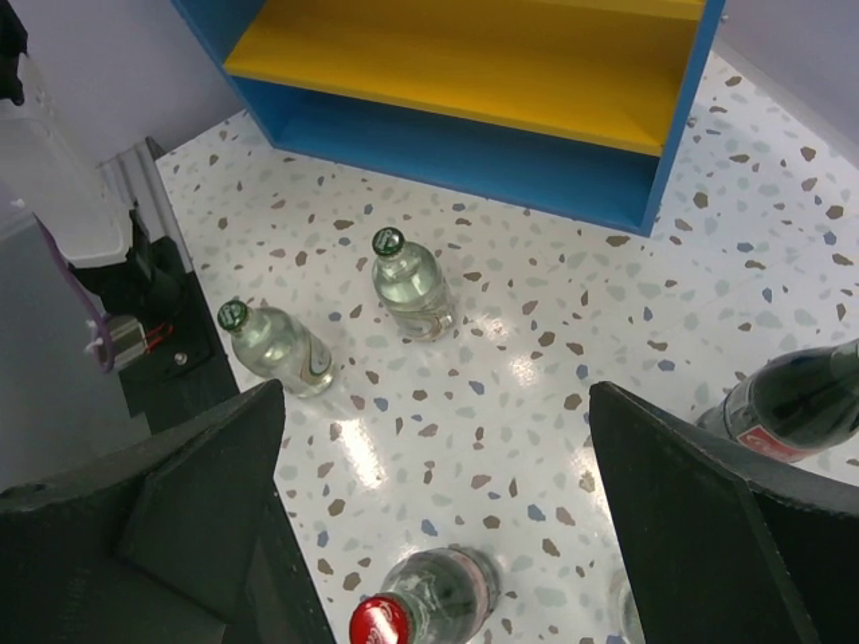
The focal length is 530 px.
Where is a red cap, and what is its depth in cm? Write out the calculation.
Position in the image: (380, 620)
Endpoints: (352, 619), (407, 619)
Span in the image = 407 - 352 = 55 px
True span ≈ 2.4 cm
Distance = focal length × true span / span in the image = 530 × 2.4 / 55 = 23.1 cm
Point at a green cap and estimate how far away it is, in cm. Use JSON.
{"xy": [389, 240], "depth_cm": 43.3}
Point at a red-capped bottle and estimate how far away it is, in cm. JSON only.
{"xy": [436, 597], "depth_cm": 28.2}
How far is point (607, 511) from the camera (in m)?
0.482
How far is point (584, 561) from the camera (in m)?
0.470
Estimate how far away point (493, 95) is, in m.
0.505
